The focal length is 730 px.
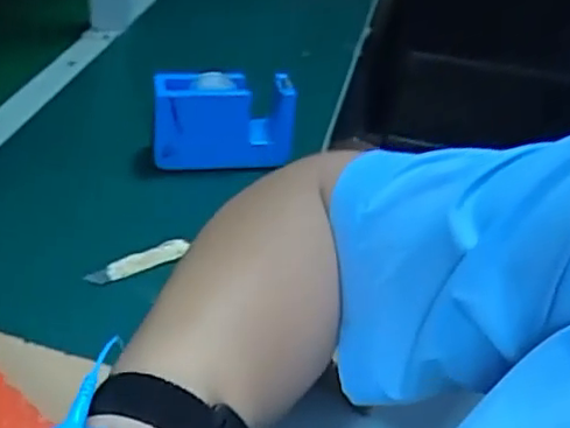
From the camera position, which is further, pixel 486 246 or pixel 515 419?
pixel 486 246

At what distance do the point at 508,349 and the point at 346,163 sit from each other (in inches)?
5.21

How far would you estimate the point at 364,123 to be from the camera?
1.83 meters

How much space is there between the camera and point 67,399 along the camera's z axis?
1.580 feet

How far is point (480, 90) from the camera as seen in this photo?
71.08 inches

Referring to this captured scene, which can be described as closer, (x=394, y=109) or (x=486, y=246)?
(x=486, y=246)

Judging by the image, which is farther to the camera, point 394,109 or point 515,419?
point 394,109

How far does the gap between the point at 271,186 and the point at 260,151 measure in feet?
0.95

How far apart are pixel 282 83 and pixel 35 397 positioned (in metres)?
0.36

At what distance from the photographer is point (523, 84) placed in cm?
179.5

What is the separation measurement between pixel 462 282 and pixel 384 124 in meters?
1.55

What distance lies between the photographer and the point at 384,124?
6.004 feet

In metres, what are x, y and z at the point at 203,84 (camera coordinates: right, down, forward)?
(-0.074, -0.117, 0.657)

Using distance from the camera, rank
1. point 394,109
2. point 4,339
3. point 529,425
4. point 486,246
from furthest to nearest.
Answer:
1. point 394,109
2. point 4,339
3. point 486,246
4. point 529,425

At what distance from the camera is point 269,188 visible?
15.90 inches

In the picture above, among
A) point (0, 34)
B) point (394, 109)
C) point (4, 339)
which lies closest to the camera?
point (4, 339)

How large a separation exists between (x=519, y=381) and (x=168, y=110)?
1.457ft

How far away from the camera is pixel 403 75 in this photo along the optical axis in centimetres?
176.0

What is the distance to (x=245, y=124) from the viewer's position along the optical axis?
0.68m

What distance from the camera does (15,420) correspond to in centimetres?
38.3

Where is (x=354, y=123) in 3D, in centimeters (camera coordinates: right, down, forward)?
(16.7, -22.1, 180.0)

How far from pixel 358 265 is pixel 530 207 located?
0.286ft

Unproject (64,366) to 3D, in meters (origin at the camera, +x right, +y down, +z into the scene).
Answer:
(-0.149, 0.103, 0.482)
